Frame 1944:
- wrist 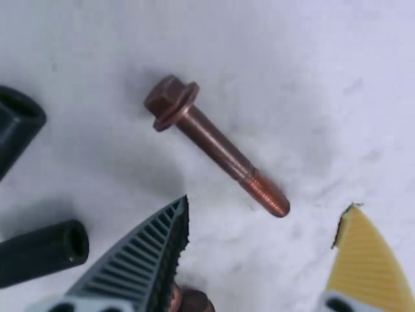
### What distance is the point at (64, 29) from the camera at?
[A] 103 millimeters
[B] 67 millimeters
A

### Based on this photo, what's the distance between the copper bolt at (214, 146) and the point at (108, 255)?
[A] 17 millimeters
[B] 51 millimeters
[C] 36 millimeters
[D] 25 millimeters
B

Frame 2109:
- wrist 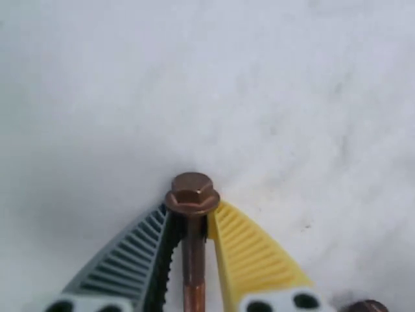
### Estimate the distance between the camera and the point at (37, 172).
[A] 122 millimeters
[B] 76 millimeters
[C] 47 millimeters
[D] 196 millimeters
A

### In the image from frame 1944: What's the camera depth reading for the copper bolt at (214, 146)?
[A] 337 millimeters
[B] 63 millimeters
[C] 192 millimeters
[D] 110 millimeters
D

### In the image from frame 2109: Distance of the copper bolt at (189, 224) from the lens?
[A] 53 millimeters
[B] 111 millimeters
B

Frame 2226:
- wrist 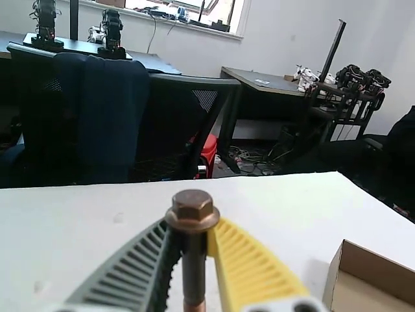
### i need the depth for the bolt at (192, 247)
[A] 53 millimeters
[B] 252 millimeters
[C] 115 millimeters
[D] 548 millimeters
C

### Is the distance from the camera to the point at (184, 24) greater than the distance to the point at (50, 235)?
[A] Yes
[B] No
A

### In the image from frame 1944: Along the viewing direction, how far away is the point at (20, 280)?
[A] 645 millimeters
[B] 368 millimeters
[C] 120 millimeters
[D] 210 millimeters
C

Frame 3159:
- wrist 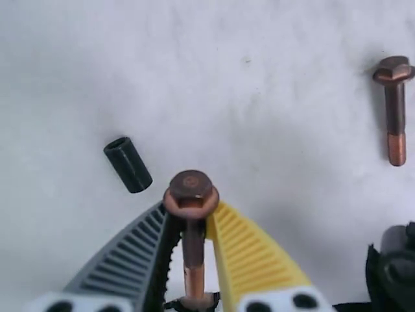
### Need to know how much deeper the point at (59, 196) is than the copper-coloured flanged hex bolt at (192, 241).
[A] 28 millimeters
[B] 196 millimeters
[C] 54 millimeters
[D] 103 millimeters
D

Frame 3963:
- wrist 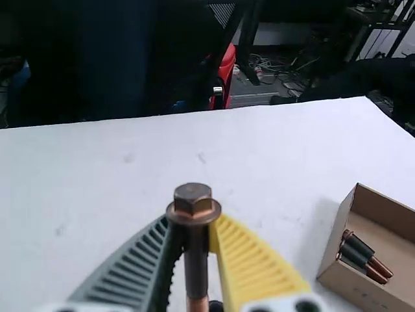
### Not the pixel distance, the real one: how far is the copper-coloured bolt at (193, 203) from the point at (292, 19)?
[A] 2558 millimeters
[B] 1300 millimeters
A

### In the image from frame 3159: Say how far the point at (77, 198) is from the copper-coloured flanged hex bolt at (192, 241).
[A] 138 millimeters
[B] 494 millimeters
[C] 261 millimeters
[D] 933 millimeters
A

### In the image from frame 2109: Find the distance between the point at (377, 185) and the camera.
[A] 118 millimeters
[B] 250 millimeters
A

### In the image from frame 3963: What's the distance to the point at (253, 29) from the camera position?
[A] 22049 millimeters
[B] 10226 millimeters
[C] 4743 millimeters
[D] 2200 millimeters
D

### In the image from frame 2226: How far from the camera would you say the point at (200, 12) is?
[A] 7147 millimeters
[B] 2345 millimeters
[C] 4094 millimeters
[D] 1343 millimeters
B

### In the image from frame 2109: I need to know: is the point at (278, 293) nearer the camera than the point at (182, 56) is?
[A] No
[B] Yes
B

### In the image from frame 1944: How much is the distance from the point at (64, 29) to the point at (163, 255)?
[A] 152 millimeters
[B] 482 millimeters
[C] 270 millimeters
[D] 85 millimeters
D

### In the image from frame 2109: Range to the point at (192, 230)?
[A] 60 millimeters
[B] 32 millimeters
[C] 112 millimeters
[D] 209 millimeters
C

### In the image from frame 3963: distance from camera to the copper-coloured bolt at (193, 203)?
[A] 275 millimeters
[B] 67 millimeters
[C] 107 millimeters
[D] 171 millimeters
C

